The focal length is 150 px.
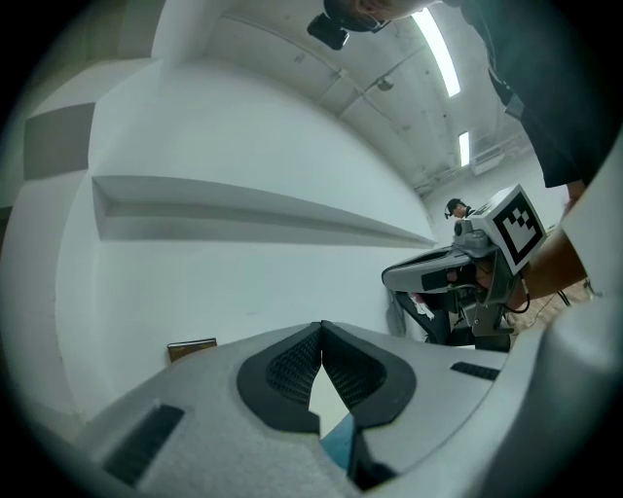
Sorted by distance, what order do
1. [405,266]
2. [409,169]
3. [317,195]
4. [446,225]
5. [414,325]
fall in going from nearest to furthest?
1. [405,266]
2. [317,195]
3. [414,325]
4. [409,169]
5. [446,225]

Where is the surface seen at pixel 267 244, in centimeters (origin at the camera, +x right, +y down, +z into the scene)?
(-20.5, -1.6, 63.0)

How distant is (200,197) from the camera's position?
45.5 centimetres

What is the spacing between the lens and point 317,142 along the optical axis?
0.923 metres

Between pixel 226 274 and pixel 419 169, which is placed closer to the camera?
pixel 226 274

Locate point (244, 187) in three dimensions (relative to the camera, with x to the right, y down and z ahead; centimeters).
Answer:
(-24.8, -22.0, 47.8)

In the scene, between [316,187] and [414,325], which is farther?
[414,325]

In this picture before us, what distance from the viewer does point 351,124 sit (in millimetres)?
1606

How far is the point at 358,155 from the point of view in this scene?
1349 mm

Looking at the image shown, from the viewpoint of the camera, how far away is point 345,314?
765mm

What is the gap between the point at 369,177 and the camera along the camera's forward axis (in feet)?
4.169

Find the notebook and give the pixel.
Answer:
(338,444)

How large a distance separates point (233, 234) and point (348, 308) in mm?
699

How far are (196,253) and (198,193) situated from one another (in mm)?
217

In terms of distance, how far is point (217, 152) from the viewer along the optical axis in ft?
1.454

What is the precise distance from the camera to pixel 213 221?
0.517 meters

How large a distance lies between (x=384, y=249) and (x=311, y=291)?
3.008 feet

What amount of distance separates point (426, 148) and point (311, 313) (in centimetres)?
334.0
